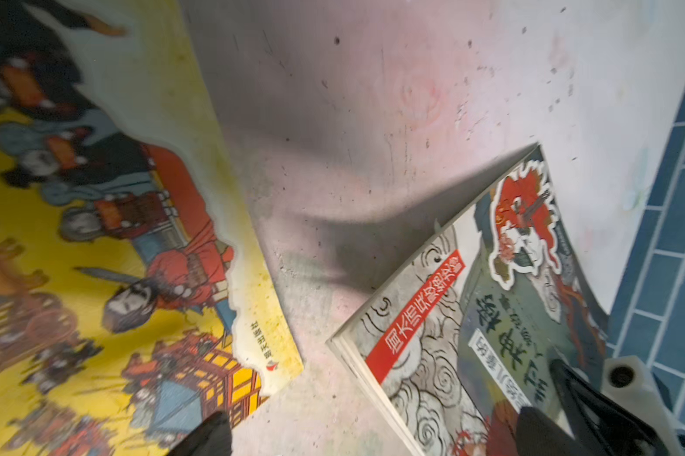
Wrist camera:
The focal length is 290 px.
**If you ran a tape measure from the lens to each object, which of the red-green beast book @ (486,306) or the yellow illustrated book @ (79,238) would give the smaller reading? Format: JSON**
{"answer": "the yellow illustrated book"}

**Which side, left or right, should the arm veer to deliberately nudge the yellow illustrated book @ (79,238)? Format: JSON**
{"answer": "left"}

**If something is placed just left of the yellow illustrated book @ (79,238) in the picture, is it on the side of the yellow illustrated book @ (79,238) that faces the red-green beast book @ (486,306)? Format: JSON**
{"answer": "no"}

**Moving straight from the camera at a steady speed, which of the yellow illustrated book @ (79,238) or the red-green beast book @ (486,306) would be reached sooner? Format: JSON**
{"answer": "the yellow illustrated book"}

